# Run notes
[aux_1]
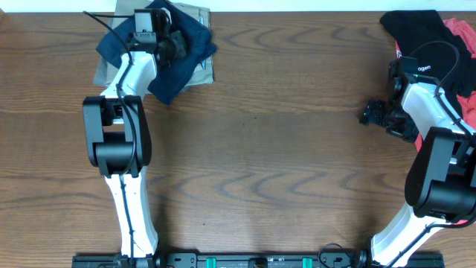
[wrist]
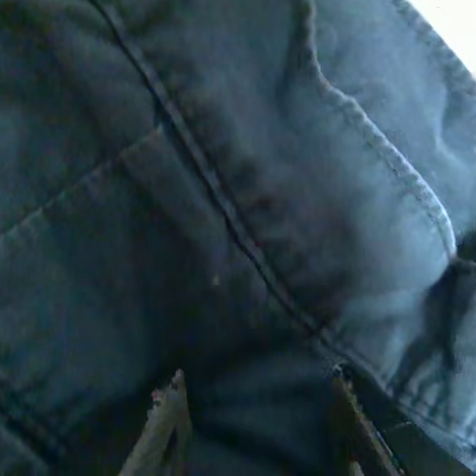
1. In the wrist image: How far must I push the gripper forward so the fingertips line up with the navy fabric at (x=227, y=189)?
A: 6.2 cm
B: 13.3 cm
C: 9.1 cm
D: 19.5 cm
A: 6.2 cm
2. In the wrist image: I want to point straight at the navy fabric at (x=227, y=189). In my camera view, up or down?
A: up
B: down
A: up
